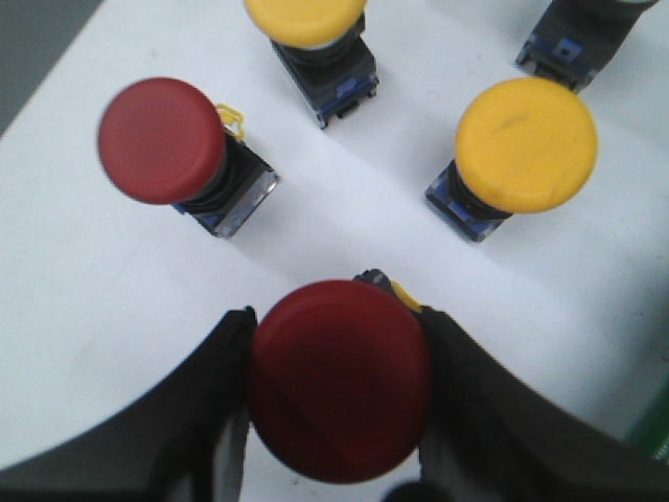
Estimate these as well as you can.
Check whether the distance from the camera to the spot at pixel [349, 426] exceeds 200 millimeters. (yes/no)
no
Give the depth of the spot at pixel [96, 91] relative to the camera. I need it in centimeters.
23.7
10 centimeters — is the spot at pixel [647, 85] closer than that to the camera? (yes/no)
no
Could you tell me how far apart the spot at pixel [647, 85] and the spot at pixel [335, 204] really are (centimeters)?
13.9
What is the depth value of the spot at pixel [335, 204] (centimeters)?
22.1
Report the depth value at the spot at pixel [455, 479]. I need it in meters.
0.092
